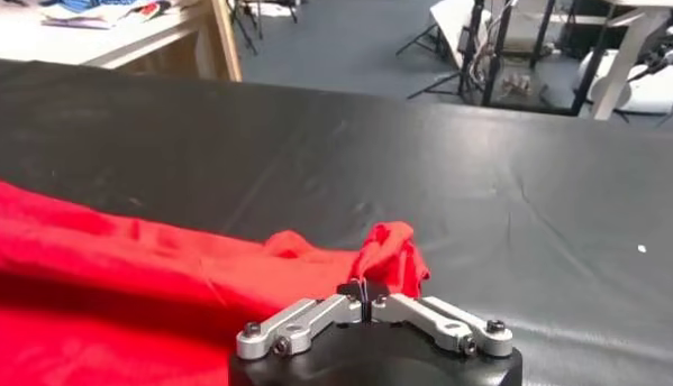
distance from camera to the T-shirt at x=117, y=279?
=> 240 millimetres.
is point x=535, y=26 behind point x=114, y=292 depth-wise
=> Yes.
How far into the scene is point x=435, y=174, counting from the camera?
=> 392 millimetres.
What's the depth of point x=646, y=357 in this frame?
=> 231 millimetres.
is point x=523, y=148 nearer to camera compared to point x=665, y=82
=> Yes.
